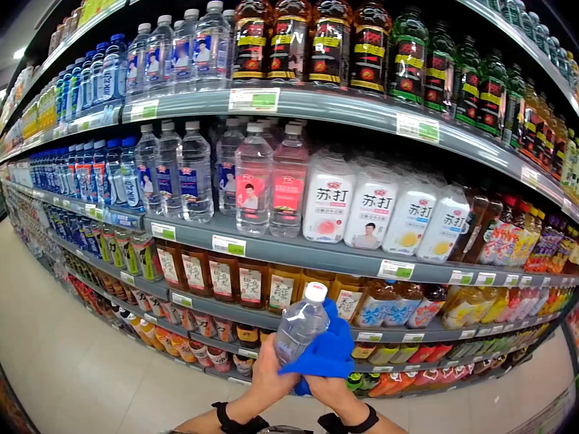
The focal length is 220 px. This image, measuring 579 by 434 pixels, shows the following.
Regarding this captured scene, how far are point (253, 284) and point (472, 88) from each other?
700 mm

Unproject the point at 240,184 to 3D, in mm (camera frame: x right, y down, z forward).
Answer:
(-94, -63, 422)

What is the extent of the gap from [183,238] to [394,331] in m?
0.668

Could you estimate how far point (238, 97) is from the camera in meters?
0.317

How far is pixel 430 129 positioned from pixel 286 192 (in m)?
0.291

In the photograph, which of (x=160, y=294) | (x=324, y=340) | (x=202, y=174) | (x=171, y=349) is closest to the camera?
(x=324, y=340)

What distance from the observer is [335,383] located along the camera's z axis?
0.256 metres

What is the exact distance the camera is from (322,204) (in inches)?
16.80

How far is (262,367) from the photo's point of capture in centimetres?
30.4

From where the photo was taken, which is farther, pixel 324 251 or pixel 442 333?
pixel 442 333

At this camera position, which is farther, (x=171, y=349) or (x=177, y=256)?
(x=171, y=349)

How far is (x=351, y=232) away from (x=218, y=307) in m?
0.486

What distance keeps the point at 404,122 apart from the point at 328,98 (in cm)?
12.6

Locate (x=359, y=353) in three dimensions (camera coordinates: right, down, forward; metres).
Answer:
(0.259, 0.499, 0.677)

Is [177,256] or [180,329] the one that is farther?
[180,329]

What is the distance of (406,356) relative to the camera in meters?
0.679

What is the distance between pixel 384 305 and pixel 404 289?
7.2cm

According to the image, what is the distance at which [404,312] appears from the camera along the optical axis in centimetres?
54.9

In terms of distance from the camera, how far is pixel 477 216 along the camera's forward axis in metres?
0.370

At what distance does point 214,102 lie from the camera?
322 millimetres

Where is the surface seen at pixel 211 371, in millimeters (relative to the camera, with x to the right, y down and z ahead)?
(-422, 842, 944)

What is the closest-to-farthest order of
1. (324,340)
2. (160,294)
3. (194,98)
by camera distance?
1. (324,340)
2. (194,98)
3. (160,294)

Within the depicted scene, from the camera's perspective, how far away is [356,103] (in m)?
0.308
